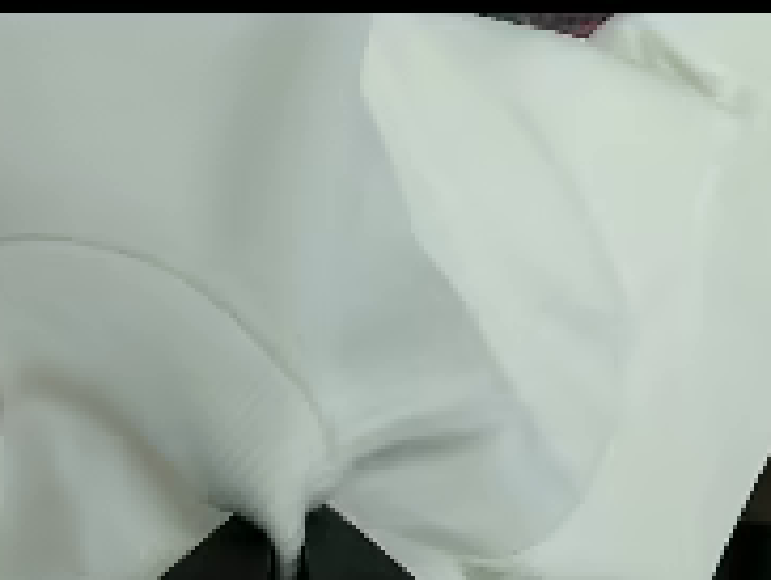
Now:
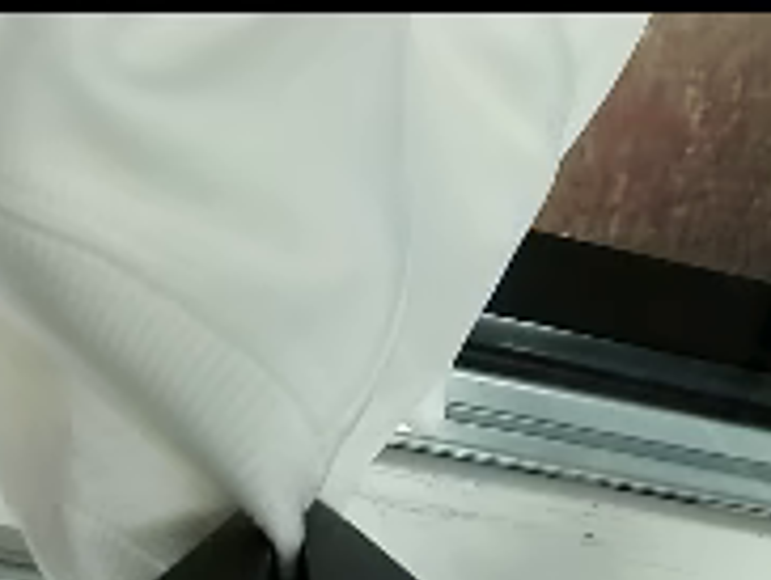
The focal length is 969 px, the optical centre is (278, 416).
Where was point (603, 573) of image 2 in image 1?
out of view
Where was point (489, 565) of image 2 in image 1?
out of view
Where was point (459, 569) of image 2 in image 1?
out of view
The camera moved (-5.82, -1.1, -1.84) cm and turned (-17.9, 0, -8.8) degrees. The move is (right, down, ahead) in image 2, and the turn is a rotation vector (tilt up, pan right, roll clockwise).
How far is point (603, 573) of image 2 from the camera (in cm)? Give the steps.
Same point in image 1: out of view, so can't triangulate
Estimated depth ≈ 43.6 cm
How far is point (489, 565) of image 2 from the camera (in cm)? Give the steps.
Same point in image 1: out of view, so can't triangulate
Estimated depth ≈ 43.2 cm
